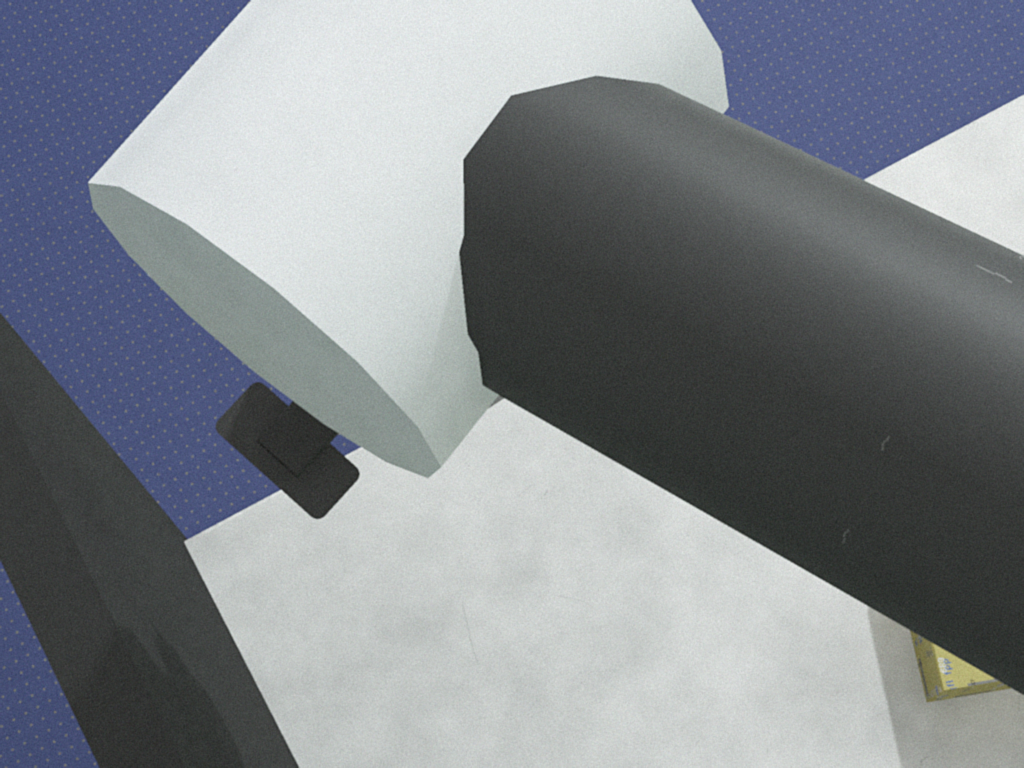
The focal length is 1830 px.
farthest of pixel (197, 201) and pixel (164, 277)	pixel (164, 277)
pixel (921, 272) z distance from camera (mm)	344
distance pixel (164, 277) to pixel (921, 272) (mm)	180
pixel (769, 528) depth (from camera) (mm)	359
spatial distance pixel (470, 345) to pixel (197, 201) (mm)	63
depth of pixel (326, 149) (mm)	366
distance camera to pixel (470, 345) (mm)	380
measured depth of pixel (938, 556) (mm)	334
